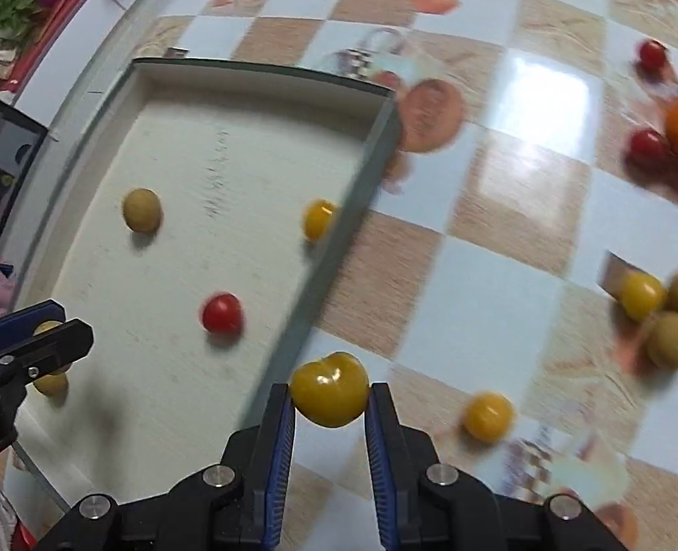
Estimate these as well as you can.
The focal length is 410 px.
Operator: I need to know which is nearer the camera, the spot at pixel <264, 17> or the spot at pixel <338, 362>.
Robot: spot at pixel <338, 362>
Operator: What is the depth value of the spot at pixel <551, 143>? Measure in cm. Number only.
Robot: 18.9
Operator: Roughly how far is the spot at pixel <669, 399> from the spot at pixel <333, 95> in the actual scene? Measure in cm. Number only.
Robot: 23.2
